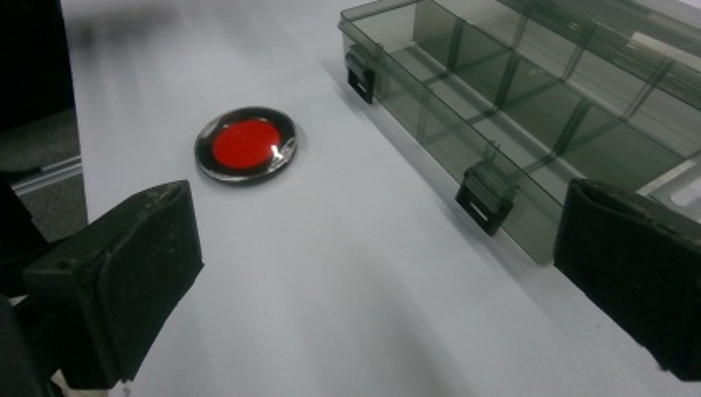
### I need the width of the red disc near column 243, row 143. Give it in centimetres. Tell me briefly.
Roughly 3.9 centimeters.

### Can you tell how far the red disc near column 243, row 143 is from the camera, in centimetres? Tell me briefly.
I'd say 21.7 centimeters.

